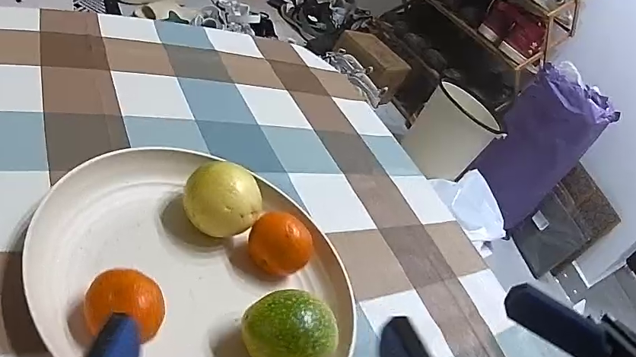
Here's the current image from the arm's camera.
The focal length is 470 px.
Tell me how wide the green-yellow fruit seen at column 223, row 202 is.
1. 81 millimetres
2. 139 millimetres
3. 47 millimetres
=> 3
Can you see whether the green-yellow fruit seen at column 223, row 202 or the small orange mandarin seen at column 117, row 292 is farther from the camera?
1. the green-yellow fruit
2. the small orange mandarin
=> 1
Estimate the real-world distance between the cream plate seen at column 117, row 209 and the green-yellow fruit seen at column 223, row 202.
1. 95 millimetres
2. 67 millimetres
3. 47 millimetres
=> 2
